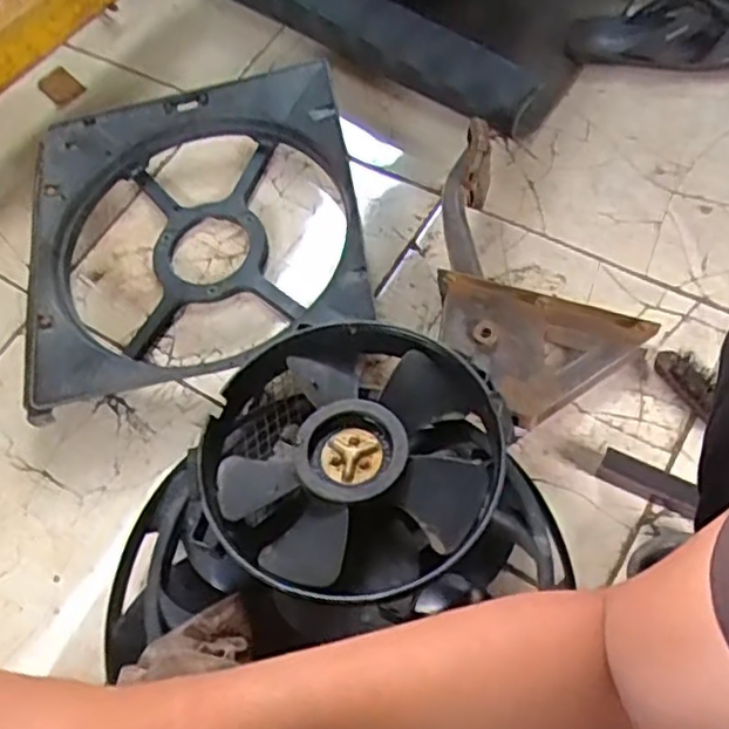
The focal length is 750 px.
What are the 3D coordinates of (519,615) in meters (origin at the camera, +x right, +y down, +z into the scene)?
(0.084, 0.136, 0.408)

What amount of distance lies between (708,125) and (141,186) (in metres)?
0.746

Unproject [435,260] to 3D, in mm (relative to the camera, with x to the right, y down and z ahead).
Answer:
(91, -133, 964)

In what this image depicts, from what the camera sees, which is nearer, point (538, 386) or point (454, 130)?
point (538, 386)

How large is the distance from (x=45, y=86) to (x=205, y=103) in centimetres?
29.0

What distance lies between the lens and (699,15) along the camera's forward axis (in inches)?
35.91

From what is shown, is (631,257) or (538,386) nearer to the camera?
(538,386)

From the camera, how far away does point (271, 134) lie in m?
1.022

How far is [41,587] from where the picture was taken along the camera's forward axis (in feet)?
2.744

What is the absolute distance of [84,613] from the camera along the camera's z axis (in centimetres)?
82.6

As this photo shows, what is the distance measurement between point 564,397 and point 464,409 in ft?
0.351

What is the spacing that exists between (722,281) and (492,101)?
0.353m

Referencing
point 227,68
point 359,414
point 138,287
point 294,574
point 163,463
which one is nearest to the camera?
point 294,574

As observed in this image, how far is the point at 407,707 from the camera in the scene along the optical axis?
0.362 m

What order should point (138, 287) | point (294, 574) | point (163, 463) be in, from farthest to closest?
point (138, 287)
point (163, 463)
point (294, 574)

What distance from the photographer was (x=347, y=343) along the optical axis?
830 mm

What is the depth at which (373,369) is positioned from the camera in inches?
35.94

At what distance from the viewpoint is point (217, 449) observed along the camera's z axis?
0.815 metres

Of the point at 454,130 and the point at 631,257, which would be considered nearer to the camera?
the point at 631,257

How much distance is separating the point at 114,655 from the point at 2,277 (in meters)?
0.535

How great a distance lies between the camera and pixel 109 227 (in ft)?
3.417

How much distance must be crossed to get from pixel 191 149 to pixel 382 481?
587 mm

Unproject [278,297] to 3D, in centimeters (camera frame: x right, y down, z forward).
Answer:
(-11.0, -8.6, 96.0)
